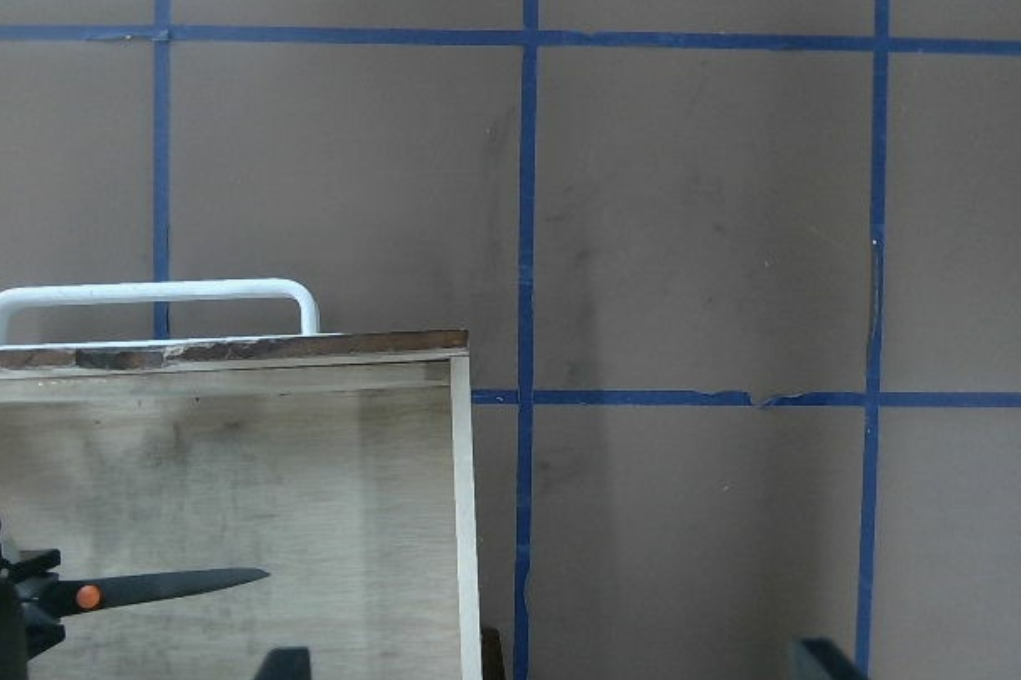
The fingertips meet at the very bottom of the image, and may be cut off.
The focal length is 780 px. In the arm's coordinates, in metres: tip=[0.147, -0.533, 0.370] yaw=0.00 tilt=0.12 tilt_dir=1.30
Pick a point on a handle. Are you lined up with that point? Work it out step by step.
Handle: pixel (14, 300)
Spot straight below the gripper: (492, 466)
Error right in the image ≈ -0.236 m
Error up in the image ≈ 0.101 m
Image right, in the arm's axes = (cos(yaw), sin(yaw)) = (cos(0.00), sin(0.00)) = (1.000, 0.000)
Image up, in the arm's axes = (-sin(yaw), cos(yaw)) = (0.000, 1.000)
Move = error right × image right + error up × image up = -0.236 × (1.000, 0.000) + 0.101 × (0.000, 1.000) = (-0.236, 0.101) m
Target = tip + move = (0.147, -0.533) + (-0.236, 0.101) = (-0.089, -0.432) m
Distance to move = √((-0.236)² + 0.101²) = 0.257 m
Lined up (within 0.02 m)? 0.257 ≥ 0.02, so no
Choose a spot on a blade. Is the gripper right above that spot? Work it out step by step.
Blade: pixel (69, 598)
Spot straight below the gripper: (492, 466)
Error right in the image ≈ -0.200 m
Error up in the image ≈ -0.040 m
Image right, in the arm's axes = (cos(yaw), sin(yaw)) = (cos(0.00), sin(0.00)) = (1.000, 0.000)
Image up, in the arm's axes = (-sin(yaw), cos(yaw)) = (0.000, 1.000)
Move = error right × image right + error up × image up = -0.200 × (1.000, 0.000) + (-0.040) × (0.000, 1.000) = (-0.200, -0.040) m
Target = tip + move = (0.147, -0.533) + (-0.200, -0.040) = (-0.053, -0.573) m
Distance to move = √((-0.200)² + (-0.040)²) = 0.204 m
Lined up (within 0.02 m)? 0.204 ≥ 0.02, so no
